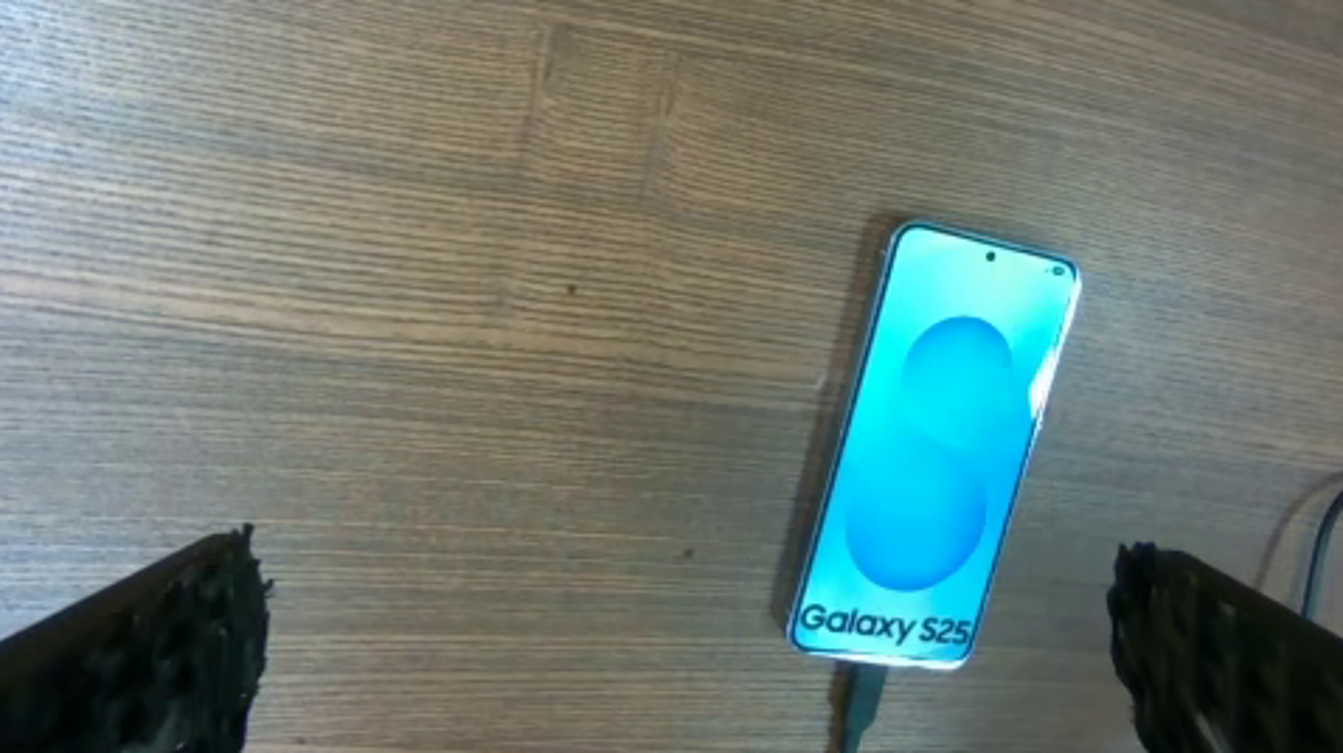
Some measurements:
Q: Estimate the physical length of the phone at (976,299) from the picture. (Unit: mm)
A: I'd put the phone at (976,299) at 147 mm.
